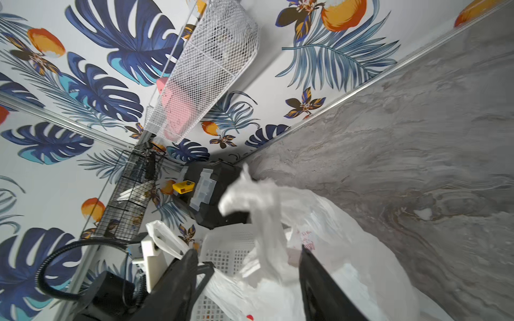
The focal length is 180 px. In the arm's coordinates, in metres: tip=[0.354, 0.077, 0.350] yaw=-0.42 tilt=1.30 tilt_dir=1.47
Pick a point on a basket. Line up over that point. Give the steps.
Basket: at (222, 45)
Going straight down, the gripper lands at: (420, 299)
Error right in the image ~ -0.071 m
Error up in the image ~ 0.380 m
Image right, in the arm's axes = (cos(yaw), sin(yaw)) = (cos(-0.42), sin(-0.42)) = (0.913, -0.408)
Image up, in the arm's axes = (-sin(yaw), cos(yaw)) = (0.408, 0.913)
Move = error right * image right + error up * image up = -0.071 * (0.913, -0.408) + 0.380 * (0.408, 0.913) = (0.090, 0.376) m
Target = tip + move = (0.354, 0.077) + (0.090, 0.376) = (0.444, 0.453) m
Length of the move = sqrt(0.090**2 + 0.376**2) = 0.387 m
Lined up to begin with (within 0.02 m)? 0.387 >= 0.02, so no
